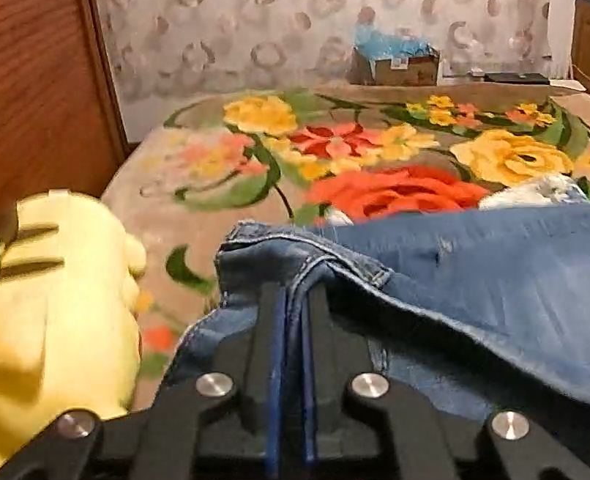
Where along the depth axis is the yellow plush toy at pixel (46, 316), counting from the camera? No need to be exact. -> Roughly 16 inches
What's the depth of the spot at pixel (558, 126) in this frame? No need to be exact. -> Roughly 45 inches
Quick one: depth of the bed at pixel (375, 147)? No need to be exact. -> Roughly 44 inches
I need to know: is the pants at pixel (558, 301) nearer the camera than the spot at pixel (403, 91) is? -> Yep
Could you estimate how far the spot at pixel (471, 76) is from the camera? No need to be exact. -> Roughly 78 inches
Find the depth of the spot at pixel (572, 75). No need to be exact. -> Roughly 79 inches
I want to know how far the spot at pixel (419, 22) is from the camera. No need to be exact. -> Roughly 74 inches
